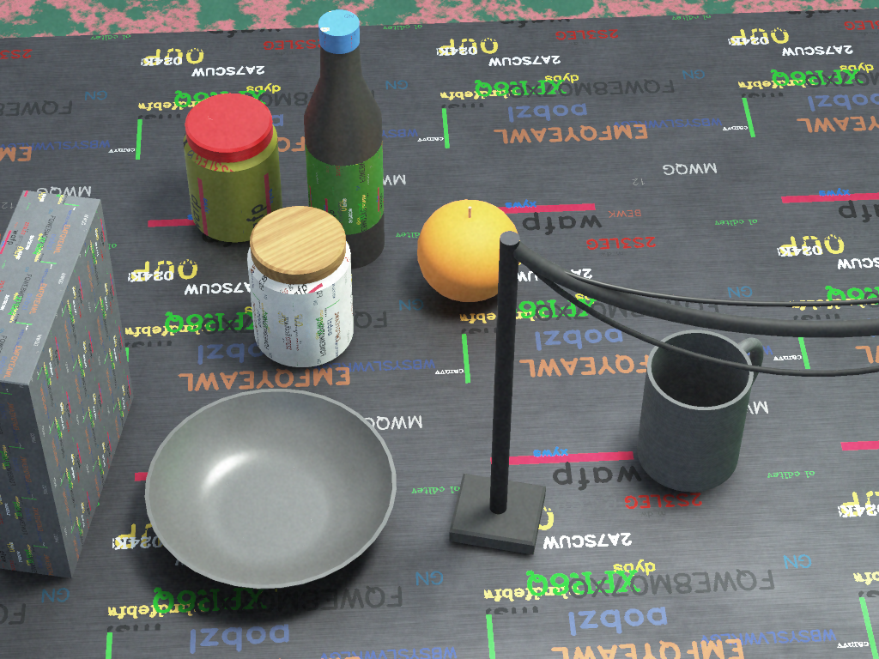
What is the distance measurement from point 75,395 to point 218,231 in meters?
0.295

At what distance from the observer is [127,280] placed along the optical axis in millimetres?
1640

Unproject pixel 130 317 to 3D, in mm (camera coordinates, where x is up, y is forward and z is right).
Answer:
(9, 1612, -245)

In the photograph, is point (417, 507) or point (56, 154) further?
point (56, 154)

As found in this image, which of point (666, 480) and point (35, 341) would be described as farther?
point (666, 480)

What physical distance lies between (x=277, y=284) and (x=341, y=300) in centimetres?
5.5

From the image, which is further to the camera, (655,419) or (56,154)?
(56,154)

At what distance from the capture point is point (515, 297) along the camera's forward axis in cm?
129.9

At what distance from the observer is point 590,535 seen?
147.3 centimetres

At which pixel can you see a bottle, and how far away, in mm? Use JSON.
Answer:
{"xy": [346, 141], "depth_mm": 1545}

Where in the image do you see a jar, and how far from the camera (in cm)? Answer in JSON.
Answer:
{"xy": [232, 166], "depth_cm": 160.1}

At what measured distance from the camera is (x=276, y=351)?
1564 millimetres

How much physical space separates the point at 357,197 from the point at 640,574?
37.3 centimetres

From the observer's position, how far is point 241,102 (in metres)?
1.625

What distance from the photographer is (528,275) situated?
5.398ft

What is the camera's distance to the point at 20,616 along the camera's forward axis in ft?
4.673

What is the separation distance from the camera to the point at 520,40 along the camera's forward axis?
1.839m

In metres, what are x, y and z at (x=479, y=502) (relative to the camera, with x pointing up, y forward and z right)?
(-0.125, 1.474, 0.029)

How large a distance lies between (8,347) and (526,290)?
18.82 inches
